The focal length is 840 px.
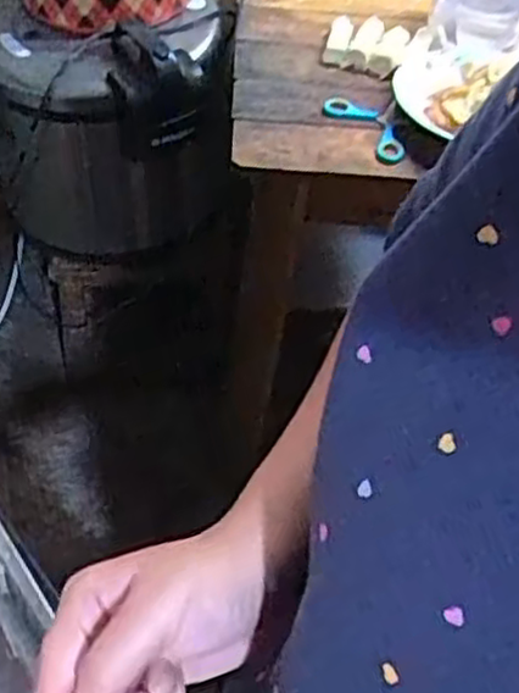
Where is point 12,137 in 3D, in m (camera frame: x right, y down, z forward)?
(-0.341, -0.288, 1.116)

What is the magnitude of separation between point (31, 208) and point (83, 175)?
116 mm

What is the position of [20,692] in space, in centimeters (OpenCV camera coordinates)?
(-16.6, 23.5, 60.0)

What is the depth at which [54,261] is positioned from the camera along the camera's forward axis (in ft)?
4.33

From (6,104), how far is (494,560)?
0.99 meters

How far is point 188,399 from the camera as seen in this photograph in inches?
63.33

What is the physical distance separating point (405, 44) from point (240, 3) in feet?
0.78

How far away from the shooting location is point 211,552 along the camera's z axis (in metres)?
0.37

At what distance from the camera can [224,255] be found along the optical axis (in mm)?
1393

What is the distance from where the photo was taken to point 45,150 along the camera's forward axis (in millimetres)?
1132

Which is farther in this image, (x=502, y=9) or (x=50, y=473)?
(x=50, y=473)

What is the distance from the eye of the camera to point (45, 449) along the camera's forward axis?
1.51 m

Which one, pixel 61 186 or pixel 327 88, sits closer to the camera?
pixel 327 88

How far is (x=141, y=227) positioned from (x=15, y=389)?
0.50m

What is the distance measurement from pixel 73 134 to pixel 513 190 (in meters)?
0.93

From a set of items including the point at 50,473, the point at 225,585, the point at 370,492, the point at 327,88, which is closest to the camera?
the point at 370,492

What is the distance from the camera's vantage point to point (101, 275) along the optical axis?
1.35 meters

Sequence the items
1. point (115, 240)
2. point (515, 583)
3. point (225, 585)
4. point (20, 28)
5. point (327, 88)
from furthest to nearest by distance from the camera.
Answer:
point (115, 240) > point (20, 28) > point (327, 88) > point (225, 585) > point (515, 583)

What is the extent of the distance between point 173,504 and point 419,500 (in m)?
1.26

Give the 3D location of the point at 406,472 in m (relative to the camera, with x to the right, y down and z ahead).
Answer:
(0.048, 0.041, 0.294)

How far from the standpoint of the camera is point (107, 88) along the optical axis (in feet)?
3.46

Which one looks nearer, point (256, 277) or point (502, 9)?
point (502, 9)

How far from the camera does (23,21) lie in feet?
3.73
